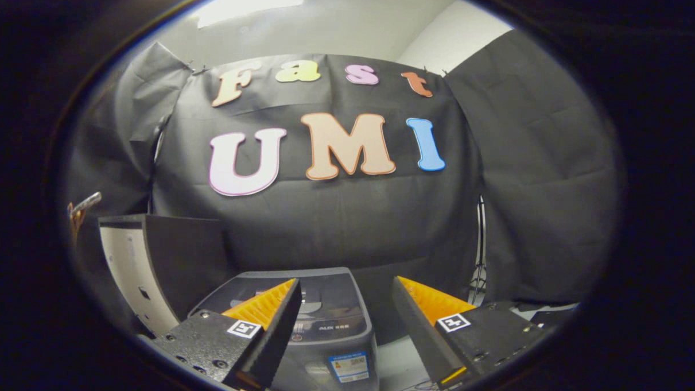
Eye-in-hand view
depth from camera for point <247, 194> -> Around 53.8 cm.
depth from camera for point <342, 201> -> Around 60.6 cm.
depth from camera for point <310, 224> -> Around 56.6 cm.
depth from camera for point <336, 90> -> Around 70.5 cm.
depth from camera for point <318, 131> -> Around 64.9 cm.
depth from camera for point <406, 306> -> Around 9.5 cm.
